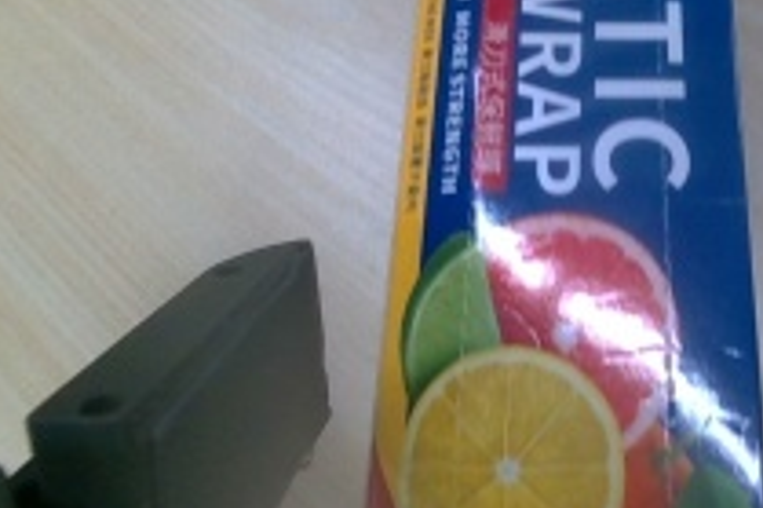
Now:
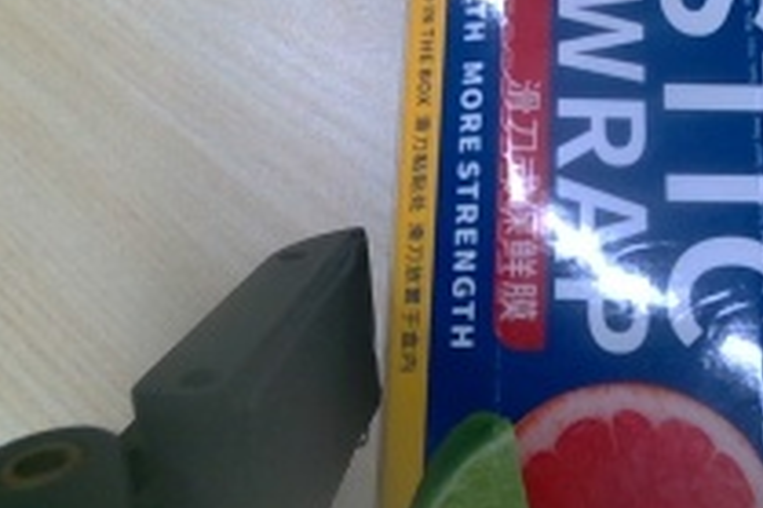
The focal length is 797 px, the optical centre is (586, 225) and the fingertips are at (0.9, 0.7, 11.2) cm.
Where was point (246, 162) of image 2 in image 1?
[299, 141]
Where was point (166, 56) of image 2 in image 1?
[242, 65]
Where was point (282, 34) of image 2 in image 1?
[332, 47]
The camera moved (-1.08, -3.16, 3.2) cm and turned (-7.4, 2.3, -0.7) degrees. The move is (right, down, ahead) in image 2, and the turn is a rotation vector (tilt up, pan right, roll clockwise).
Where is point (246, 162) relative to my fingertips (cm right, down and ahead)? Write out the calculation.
In image 1: (299, 141)
Lens distortion: small
With the camera's turn undone = (299, 141) rotated by (7.4, -2.3, 0.7) degrees = (257, 29)
Shift in y = 29 − 162 = -133 px
Pixels from centre = 29 − 225 = -196 px
Depth = (focal length × move down − pixels from centre × move ahead) / shift = (797 × (-3.16) − (-196) × 3.2) / (-133) = (-2518.52 − (-627.2)) / (-133) = -1891.32 / (-133) = 14.2 cm
Right of the camera = (x − centre x) × depth / focal length = (246 − 586) × 14.2 / 797 = -6.1 cm
Down from the camera = (y − centre y) × depth / focal length = (162 − 225) × 14.2 / 797 = -1.1 cm
From the fingertips = (right, down, depth) − fingertips = (-6.1, -1.1, 14.2) − (0.9, 0.7, 11.2) = (-7.0, -1.8, 3.0) cm
Between the fingers? no
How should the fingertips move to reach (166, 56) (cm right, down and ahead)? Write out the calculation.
In image 1: (242, 65)
Lens distortion: small
With the camera's turn undone = (242, 65) rotated by (7.4, -2.3, 0.7) degrees = (193, -54)
Shift in y = -54 − 56 = -110 px
Pixels from centre = -54 − 225 = -279 px
Depth = (focal length × move down − pixels from centre × move ahead) / shift = (797 × (-3.16) − (-279) × 3.2) / (-110) = (-2518.52 − (-892.8)) / (-110) = -1625.72 / (-110) = 14.8 cm
Right of the camera = (x − centre x) × depth / focal length = (166 − 586) × 14.8 / 797 = -7.8 cm
Down from the camera = (y − centre y) × depth / focal length = (56 − 225) × 14.8 / 797 = -3.1 cm
From the fingertips = (right, down, depth) − fingertips = (-7.8, -3.1, 14.8) − (0.9, 0.7, 11.2) = (-8.7, -3.8, 3.6) cm
Between the fingers? no
